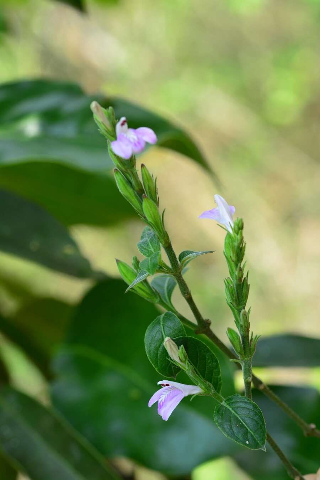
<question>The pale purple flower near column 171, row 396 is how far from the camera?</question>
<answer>Estimated at 21.5 centimeters.</answer>
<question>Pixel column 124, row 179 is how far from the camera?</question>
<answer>Estimated at 21.5 centimeters.</answer>
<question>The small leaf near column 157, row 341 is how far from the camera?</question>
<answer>Estimated at 21.6 centimeters.</answer>
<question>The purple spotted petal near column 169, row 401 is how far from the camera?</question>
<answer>Estimated at 21.2 centimeters.</answer>
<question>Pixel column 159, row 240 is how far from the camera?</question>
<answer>Estimated at 21.5 centimeters.</answer>
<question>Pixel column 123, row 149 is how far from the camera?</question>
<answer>Estimated at 20.3 centimeters.</answer>
